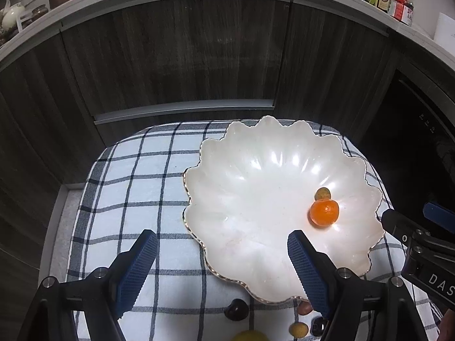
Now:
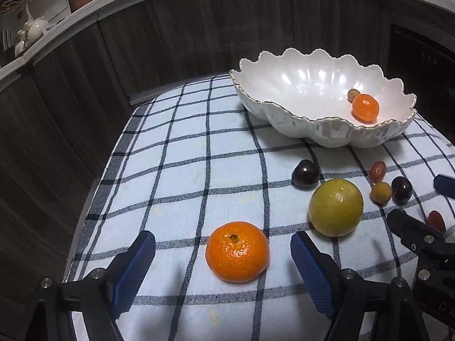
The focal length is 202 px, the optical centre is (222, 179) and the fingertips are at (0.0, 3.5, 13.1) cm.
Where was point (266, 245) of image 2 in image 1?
out of view
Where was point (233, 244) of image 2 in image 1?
out of view
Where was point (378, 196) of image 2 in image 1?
[294, 334]
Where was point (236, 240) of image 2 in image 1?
out of view
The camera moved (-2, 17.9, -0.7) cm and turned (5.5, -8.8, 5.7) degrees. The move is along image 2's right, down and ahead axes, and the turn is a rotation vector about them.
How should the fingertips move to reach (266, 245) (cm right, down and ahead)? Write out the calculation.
In image 1: out of view, so can't triangulate
Depth by eye ≈ 13.5 cm
Right of the camera ≈ 3.1 cm
Down from the camera ≈ 4.7 cm
Offset = (right, down, depth) − fingertips = (3.1, 4.7, 13.5) − (0.0, 3.5, 13.1) = (3.1, 1.2, 0.4) cm
If I closed now, would that point be between the fingertips? maybe
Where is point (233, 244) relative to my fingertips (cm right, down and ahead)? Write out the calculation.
In image 1: out of view, so can't triangulate
Depth by eye ≈ 13.0 cm
Right of the camera = (x − centre x) × depth ÷ focal length = (233 − 222) × 13.0 ÷ 202 = 0.7 cm
Down from the camera = (y − centre y) × depth ÷ focal length = (244 − 179) × 13.0 ÷ 202 = 4.2 cm
Offset = (right, down, depth) − fingertips = (0.7, 4.2, 13.0) − (0.0, 3.5, 13.1) = (0.7, 0.7, -0.1) cm
If I closed now, would that point be between the fingertips? yes
